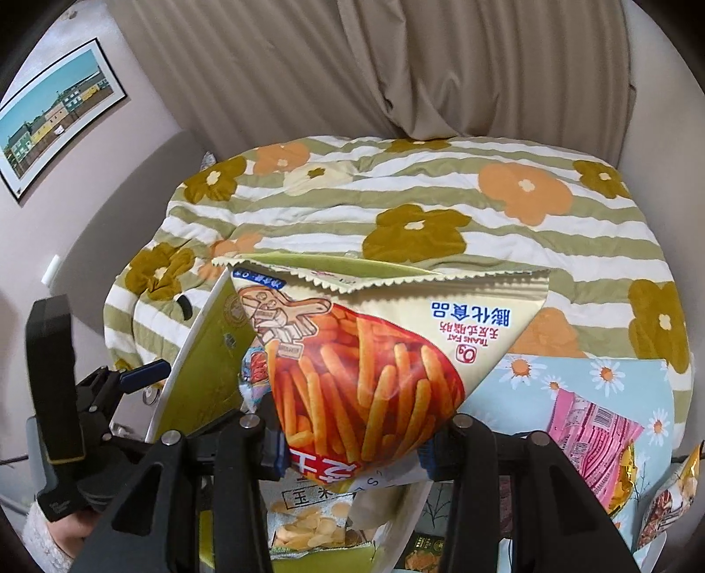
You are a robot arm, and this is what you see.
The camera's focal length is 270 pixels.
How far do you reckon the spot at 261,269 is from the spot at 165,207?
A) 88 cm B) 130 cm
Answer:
B
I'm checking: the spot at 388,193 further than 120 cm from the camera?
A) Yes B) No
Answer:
B
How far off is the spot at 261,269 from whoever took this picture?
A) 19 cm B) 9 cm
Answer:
B
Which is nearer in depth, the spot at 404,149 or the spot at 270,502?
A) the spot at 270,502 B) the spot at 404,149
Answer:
A
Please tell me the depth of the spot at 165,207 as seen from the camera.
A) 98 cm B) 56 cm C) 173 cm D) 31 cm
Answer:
A
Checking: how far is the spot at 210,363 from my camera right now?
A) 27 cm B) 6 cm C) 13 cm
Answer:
A
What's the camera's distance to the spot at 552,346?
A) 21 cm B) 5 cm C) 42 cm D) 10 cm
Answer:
C
